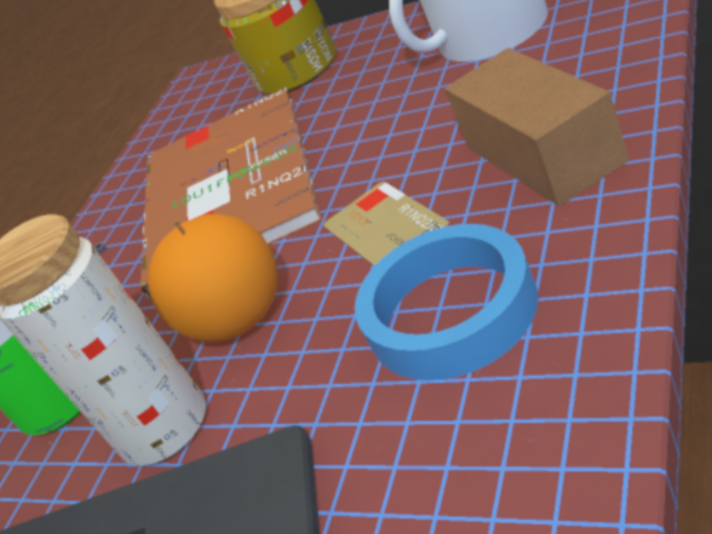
<question>Which is nearer to us in this shot, the box at (538,124) or the book at (233,176)?</question>
<answer>the box</answer>
<question>does the camera sit more than 70 cm from the jar at (92,339)</question>
<answer>no</answer>
<question>What's the depth of the card at (383,222) in this frame (cm)?</question>
<answer>61.2 cm</answer>
